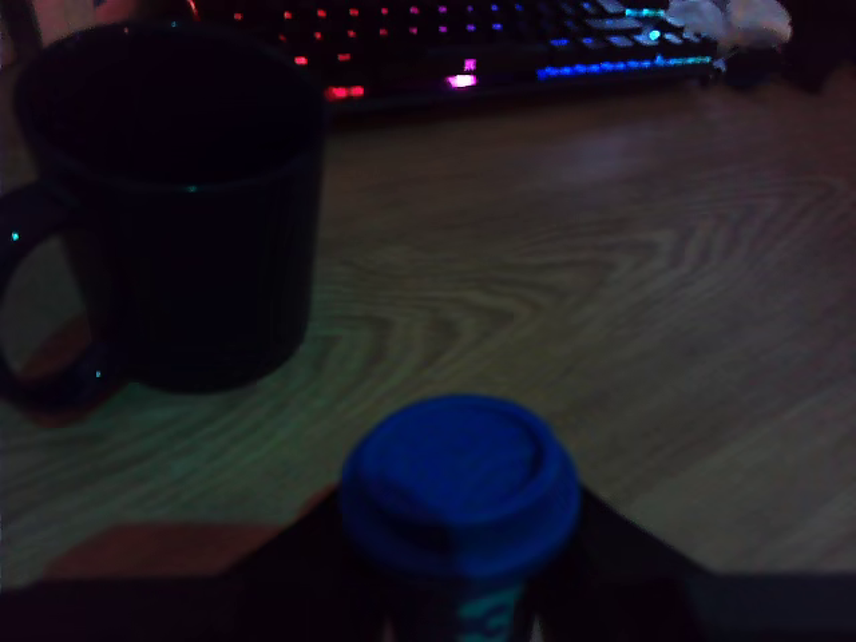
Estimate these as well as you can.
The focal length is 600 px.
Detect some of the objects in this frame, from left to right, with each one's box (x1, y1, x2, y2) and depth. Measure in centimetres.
black mug: [0, 23, 326, 412]; 22.0 cm
black backlit keyboard: [186, 0, 716, 111]; 31.7 cm

